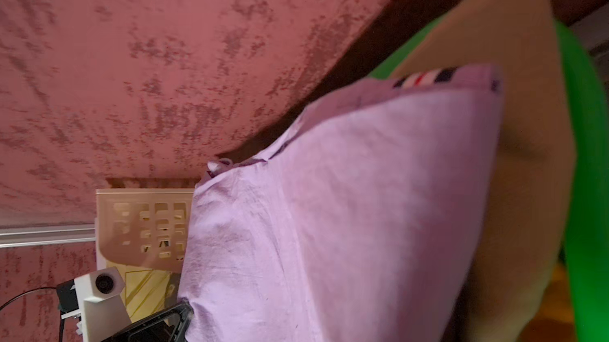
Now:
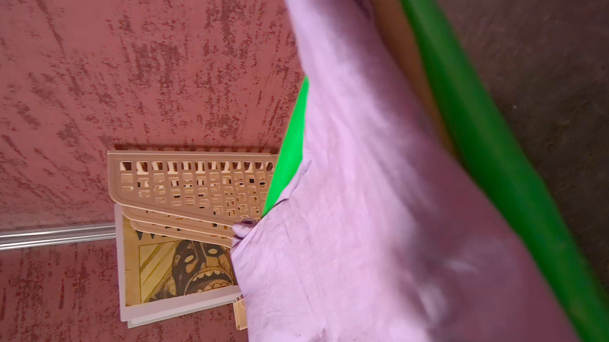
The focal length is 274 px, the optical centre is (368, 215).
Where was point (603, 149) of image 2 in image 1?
out of view
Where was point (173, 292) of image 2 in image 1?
hidden
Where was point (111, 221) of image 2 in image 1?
[87, 224]
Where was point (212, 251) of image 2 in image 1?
hidden
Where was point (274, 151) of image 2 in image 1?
hidden
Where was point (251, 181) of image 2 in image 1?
hidden
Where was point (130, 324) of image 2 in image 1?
out of view
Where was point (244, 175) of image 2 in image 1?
hidden
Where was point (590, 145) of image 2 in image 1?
out of view
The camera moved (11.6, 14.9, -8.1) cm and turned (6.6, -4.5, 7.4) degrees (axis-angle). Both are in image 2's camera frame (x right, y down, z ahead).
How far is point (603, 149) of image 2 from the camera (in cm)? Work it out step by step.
Match in image 1: out of view, so can't triangulate
Estimated depth ≈ 13.5 cm
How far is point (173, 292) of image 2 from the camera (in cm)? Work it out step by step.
Match in image 1: hidden, so can't triangulate
Estimated depth ≈ 60.4 cm
